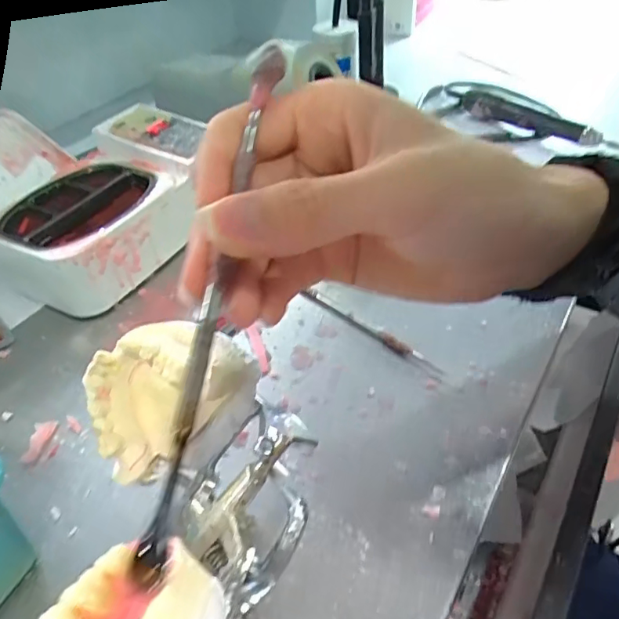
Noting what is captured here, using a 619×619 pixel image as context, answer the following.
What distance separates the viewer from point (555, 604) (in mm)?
288

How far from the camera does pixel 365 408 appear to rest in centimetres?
28.7

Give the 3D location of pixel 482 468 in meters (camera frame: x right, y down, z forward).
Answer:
(0.088, 0.081, 0.260)

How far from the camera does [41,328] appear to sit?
36.1cm

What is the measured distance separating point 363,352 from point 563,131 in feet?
1.18

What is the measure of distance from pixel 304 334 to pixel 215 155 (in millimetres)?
183

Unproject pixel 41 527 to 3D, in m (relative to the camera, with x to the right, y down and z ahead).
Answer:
(-0.131, 0.107, 0.250)

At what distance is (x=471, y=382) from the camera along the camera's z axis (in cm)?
29.7

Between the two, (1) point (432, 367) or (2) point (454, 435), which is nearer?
(2) point (454, 435)

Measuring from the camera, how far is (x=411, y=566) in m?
0.23

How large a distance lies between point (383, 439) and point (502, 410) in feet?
0.23

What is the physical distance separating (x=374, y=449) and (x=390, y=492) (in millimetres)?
25

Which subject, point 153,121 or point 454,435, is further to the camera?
point 153,121

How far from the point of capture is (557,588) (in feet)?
0.96

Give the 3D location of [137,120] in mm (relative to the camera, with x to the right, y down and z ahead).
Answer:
(-150, -165, 446)

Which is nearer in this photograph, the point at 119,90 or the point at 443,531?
the point at 443,531

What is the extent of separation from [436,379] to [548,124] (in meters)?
0.36

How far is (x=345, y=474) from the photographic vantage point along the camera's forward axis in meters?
0.26

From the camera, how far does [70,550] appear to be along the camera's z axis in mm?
240

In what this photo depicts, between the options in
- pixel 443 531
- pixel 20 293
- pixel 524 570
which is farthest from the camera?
pixel 20 293

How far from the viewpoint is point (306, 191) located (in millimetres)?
145

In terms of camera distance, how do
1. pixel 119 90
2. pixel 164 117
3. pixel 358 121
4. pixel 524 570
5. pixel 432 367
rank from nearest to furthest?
pixel 358 121, pixel 432 367, pixel 524 570, pixel 164 117, pixel 119 90

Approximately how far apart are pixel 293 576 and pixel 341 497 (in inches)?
1.67
